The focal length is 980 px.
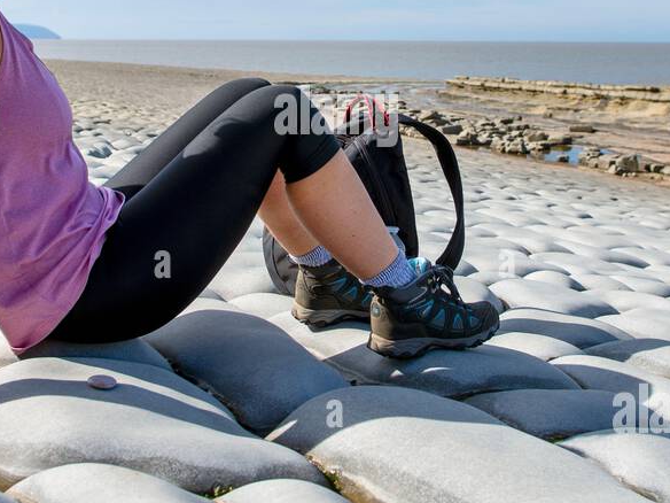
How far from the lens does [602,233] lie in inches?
244

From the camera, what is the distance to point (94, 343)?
8.88 feet

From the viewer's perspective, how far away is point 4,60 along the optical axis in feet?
7.63

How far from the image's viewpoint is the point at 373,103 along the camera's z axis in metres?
3.34

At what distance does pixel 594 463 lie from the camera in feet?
7.51

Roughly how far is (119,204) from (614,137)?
14.7 m

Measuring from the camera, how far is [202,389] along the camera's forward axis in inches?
104

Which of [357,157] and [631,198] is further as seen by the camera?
[631,198]

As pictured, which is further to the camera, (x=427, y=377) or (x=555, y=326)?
(x=555, y=326)

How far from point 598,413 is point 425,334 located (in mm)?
529

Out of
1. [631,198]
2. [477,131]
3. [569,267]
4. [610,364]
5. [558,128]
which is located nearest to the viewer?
[610,364]

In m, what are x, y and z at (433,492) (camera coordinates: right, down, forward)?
(0.20, 0.48, 2.02)

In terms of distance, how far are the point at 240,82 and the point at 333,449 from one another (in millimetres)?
1174

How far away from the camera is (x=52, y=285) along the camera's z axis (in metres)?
2.50

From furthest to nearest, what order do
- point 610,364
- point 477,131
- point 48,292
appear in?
1. point 477,131
2. point 610,364
3. point 48,292

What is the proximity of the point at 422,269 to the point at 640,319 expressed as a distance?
1134 millimetres

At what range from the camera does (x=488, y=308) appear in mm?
2981

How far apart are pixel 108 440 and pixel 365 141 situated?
59.1 inches

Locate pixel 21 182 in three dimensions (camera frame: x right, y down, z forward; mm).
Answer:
(-790, -176, 2460)

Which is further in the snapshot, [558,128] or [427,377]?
[558,128]

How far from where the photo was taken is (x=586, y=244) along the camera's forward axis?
5635 millimetres

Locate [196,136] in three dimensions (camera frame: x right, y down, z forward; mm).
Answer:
(-406, -340, 2855)

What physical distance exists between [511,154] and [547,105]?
41.4 ft
